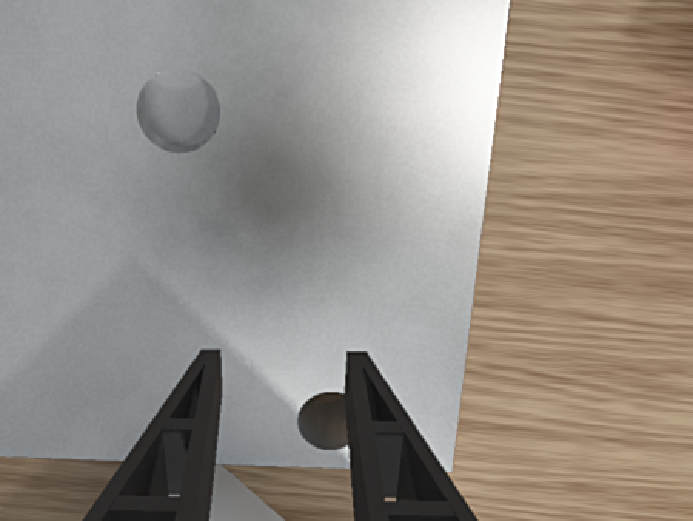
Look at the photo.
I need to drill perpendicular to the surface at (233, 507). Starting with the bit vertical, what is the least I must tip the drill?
90°
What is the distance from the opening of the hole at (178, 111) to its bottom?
0.9 cm
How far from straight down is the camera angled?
19°
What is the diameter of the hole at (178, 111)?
1.8 cm
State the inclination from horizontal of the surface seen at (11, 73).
0°
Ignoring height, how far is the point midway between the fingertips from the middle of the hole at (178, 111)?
3.9 cm
